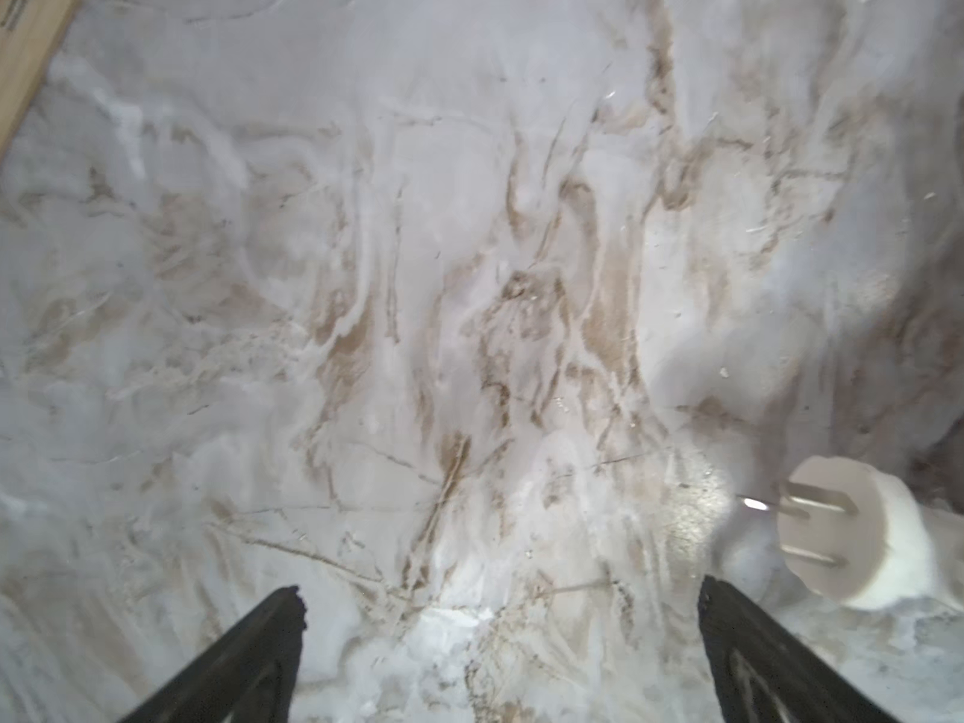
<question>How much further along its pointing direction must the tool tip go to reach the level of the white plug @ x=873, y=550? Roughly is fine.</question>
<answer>Approx. 2 cm.</answer>
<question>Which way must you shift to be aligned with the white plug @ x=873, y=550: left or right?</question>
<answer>Easy: right.</answer>
